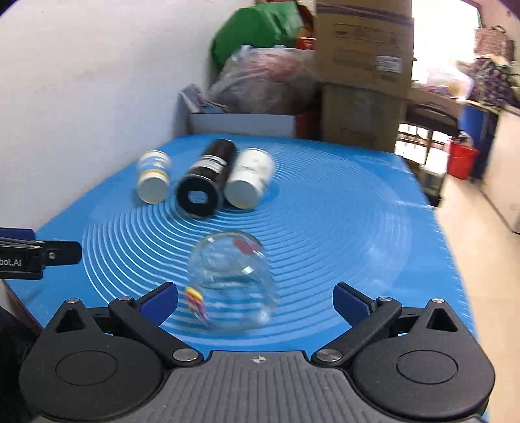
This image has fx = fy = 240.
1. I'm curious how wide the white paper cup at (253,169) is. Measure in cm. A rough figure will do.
5 cm
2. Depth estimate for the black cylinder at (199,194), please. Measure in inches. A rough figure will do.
12 in
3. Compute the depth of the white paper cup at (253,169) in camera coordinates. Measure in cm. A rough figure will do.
34 cm
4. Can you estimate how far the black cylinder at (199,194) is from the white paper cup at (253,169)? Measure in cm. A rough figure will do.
9 cm
